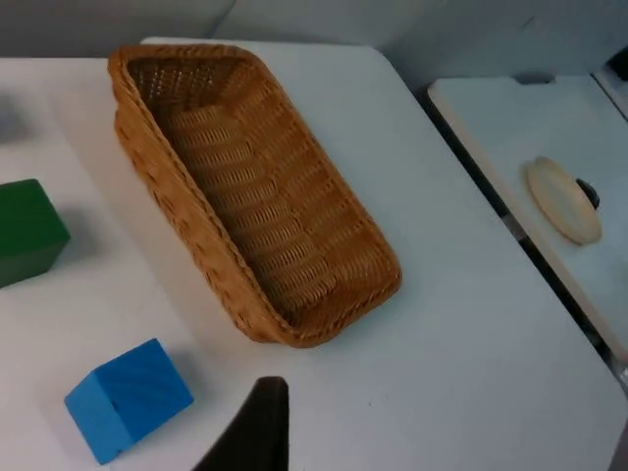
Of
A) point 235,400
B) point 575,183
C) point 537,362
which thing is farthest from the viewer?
point 575,183

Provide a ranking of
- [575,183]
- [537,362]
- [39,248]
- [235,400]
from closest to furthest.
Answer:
1. [39,248]
2. [235,400]
3. [537,362]
4. [575,183]

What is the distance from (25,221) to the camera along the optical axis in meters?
0.388

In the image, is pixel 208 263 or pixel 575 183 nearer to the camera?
pixel 208 263

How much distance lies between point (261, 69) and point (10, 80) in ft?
0.761

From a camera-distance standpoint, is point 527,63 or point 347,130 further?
point 527,63

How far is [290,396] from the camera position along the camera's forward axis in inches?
19.93

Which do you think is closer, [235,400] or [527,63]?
[235,400]

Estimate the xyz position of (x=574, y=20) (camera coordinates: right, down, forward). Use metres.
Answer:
(0.531, -0.468, 1.256)

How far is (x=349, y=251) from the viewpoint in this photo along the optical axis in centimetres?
60.6

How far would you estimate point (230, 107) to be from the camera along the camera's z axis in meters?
0.636

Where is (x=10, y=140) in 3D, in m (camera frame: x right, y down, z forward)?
(-0.239, -0.082, 0.473)

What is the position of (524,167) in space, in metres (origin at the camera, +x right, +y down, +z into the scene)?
(0.387, -0.148, 1.132)

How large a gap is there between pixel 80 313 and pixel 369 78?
0.624 metres

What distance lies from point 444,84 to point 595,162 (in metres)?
0.523

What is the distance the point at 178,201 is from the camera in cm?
49.0

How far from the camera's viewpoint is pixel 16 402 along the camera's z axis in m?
0.375

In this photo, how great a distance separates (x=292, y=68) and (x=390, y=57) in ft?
0.906

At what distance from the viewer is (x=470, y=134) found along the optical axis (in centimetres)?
106.7

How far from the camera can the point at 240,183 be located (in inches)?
23.64

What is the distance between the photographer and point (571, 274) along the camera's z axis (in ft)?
3.275

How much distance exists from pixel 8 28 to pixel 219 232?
314 mm

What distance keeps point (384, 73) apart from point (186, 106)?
44.9 cm
